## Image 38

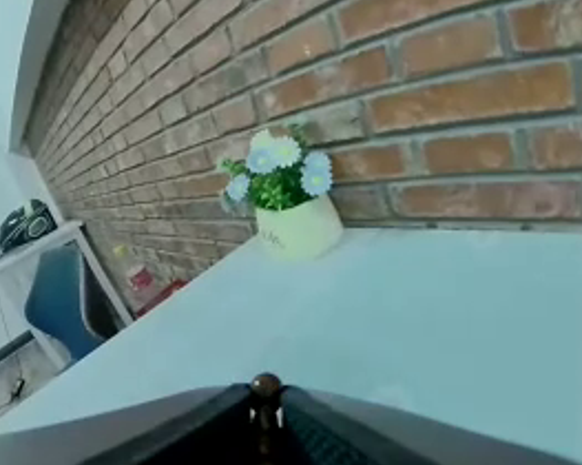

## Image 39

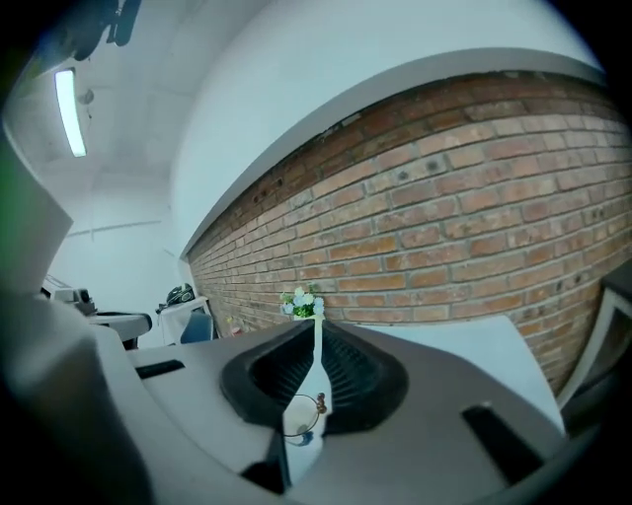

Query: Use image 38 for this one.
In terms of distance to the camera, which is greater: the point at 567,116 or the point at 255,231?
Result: The point at 255,231.
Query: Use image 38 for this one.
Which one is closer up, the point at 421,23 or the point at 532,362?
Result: The point at 532,362.
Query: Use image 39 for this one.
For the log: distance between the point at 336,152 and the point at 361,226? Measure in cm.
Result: 26.2 cm.
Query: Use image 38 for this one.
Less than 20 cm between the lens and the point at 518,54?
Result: No.
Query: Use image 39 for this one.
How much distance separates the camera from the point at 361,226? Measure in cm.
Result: 44.5 cm.
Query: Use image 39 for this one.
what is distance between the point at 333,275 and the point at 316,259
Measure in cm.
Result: 8.7 cm.
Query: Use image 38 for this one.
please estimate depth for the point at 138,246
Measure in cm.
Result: 126.3 cm.
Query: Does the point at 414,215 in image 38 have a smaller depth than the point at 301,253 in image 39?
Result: Yes.
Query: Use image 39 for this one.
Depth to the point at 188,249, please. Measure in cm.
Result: 159.1 cm.
